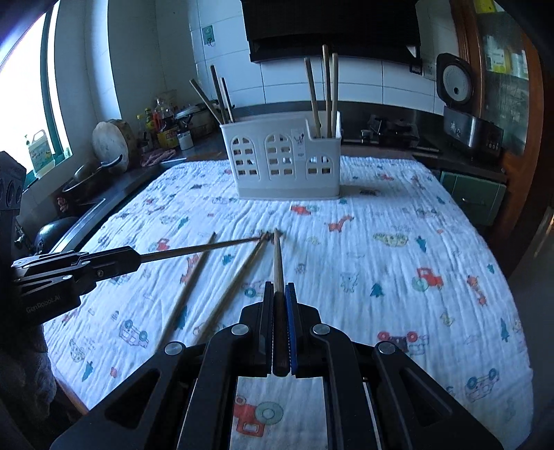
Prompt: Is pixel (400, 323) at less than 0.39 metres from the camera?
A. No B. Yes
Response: B.

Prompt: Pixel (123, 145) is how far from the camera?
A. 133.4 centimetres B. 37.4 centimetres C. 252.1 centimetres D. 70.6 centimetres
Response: D.

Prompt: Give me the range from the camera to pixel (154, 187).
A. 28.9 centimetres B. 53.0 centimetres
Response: B.

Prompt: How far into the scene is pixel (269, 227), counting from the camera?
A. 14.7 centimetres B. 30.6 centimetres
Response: B.

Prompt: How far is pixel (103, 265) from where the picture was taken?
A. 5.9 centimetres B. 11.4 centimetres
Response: B.

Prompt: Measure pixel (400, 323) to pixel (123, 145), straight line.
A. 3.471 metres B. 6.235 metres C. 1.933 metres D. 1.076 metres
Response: D.

